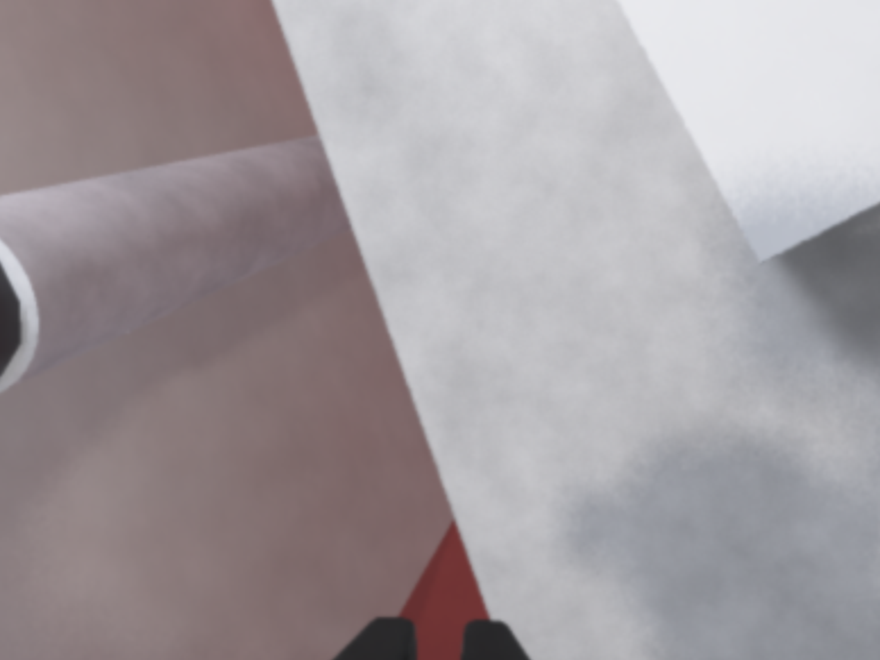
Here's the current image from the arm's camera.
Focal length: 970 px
**Is pixel (531, 275) within 29 millimetres of the gripper's line of approach? (Y/N)**
N

**Should the gripper go up or down in the onboard camera view so it's aimed squarely at the box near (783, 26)?**
up

**Figure out whether the box lies left or right of the hand.**
right

**how far forward must the claw go to be level with the box
Answer in millimetres. Roughly is fine.**
215 millimetres

